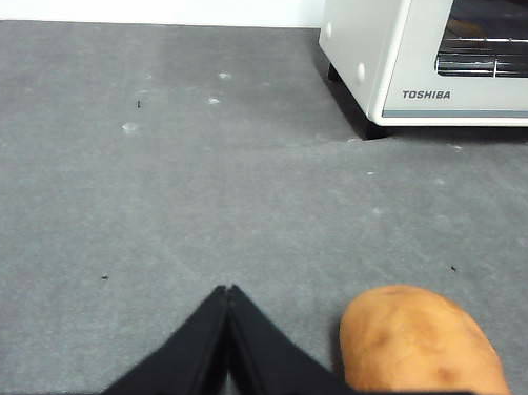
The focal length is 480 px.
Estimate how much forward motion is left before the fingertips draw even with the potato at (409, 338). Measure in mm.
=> 52
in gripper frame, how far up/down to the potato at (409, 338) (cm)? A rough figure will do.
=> down by 4
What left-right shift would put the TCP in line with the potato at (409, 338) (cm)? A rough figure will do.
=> right by 7
